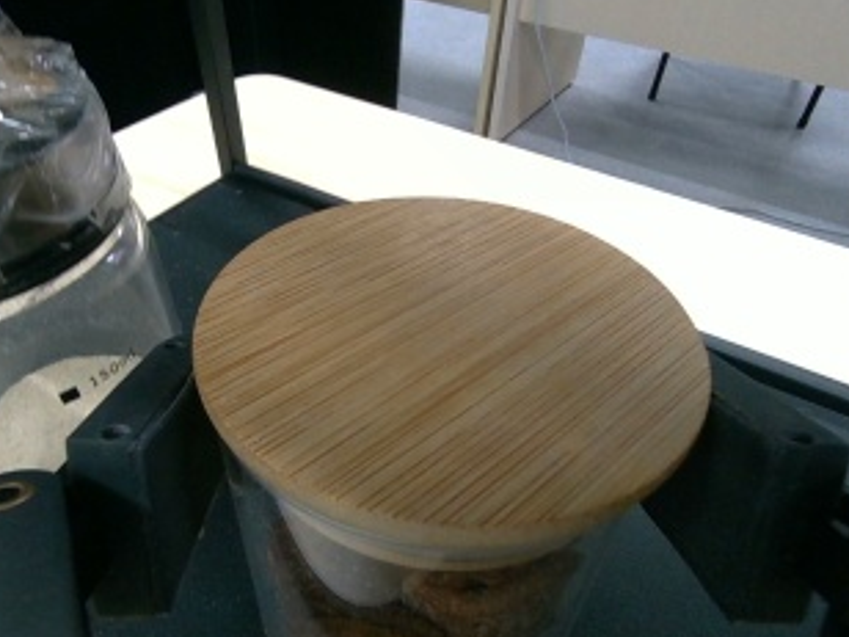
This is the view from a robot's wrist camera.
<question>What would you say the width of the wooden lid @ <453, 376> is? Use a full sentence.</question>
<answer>Width-wise, the wooden lid @ <453, 376> comes in at 5.7 centimetres.</answer>
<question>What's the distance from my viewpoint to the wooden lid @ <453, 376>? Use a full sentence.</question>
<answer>The wooden lid @ <453, 376> appears at a camera distance of 6.4 centimetres.</answer>
